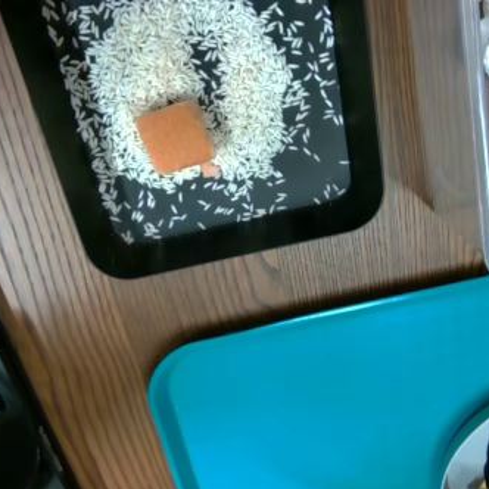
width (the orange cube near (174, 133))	4 cm.
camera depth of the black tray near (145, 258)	32 cm.
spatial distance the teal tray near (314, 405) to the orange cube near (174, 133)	24 cm.
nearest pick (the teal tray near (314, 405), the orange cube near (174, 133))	The orange cube.
